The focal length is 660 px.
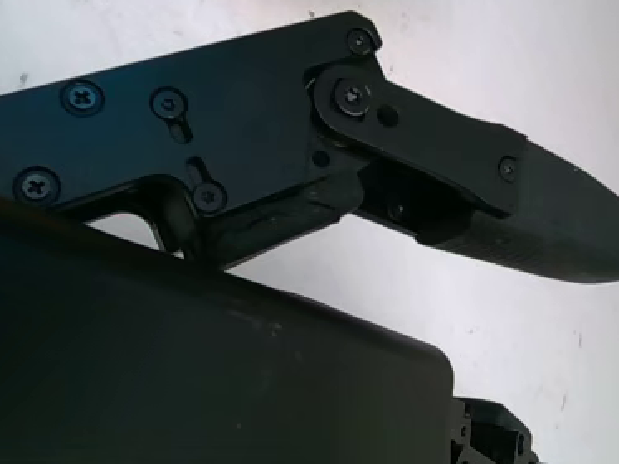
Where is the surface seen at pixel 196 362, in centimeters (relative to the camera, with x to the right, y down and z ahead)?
(-1.1, 1.2, 6.6)

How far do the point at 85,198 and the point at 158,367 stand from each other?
0.024 m

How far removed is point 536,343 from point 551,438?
0.183ft

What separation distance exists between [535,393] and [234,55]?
1.099ft

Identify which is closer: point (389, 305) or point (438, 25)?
point (389, 305)

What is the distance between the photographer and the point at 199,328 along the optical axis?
0.218 feet

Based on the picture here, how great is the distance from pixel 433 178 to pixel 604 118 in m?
0.518

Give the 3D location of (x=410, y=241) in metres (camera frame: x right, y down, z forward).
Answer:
(0.048, 0.004, 0.304)

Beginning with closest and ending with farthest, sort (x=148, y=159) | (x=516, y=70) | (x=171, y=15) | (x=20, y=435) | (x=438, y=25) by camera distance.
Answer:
(x=20, y=435)
(x=148, y=159)
(x=171, y=15)
(x=438, y=25)
(x=516, y=70)

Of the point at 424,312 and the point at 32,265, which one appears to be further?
the point at 424,312

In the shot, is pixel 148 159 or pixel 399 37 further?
pixel 399 37

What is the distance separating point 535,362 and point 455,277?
0.091 metres

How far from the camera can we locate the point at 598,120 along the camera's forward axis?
1.740ft

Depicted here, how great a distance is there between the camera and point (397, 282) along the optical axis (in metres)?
0.292

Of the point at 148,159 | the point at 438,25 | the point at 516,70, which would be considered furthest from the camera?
the point at 516,70

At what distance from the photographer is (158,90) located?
0.081 metres

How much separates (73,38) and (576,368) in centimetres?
35.5

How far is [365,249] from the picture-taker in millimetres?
280

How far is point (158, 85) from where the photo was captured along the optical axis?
0.081 metres

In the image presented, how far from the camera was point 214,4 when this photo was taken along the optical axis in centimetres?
23.7

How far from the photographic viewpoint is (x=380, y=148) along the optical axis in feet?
0.298

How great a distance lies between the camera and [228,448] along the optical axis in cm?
6.7

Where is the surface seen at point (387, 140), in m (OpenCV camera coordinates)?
(0.011, -0.013, 0.091)
